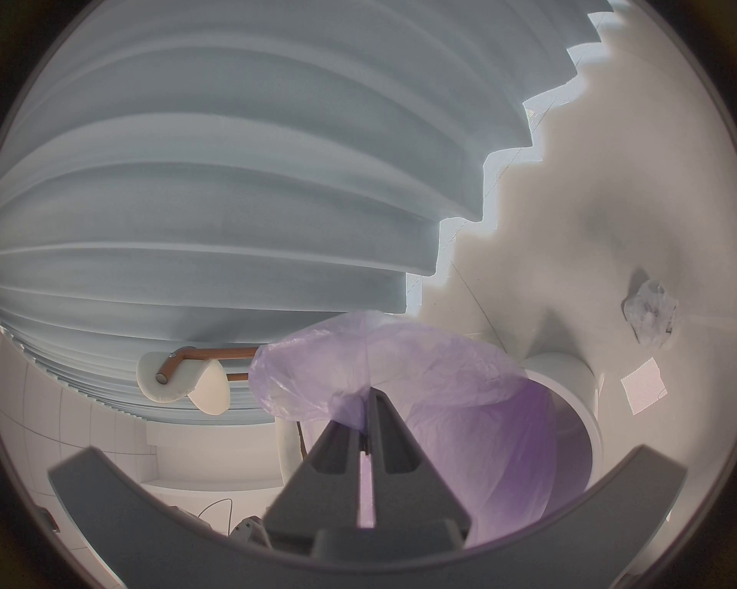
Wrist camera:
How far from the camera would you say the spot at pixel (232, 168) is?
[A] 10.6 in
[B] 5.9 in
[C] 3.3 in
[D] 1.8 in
A
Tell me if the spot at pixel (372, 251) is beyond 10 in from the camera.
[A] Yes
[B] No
A
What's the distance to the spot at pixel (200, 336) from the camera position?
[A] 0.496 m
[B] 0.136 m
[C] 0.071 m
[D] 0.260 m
A
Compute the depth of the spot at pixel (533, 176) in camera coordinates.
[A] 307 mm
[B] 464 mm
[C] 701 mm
A
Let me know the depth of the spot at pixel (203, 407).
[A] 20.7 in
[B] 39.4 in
A
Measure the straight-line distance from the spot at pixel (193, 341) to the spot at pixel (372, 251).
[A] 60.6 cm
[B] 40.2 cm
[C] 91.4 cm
A
